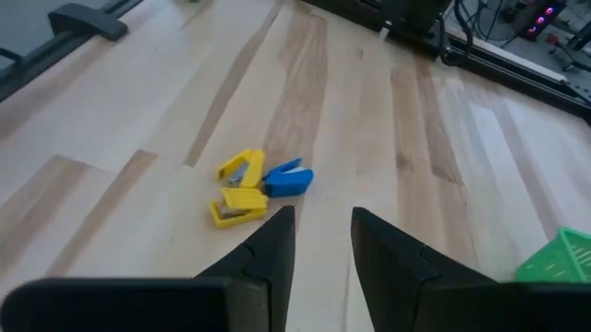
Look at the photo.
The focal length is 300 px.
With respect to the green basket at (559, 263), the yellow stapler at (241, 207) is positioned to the left in the frame.
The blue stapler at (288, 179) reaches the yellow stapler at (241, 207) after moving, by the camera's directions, 3.1 cm to the left, 1.8 cm down and 2.7 cm back.
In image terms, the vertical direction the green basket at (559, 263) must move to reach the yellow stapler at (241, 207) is up.
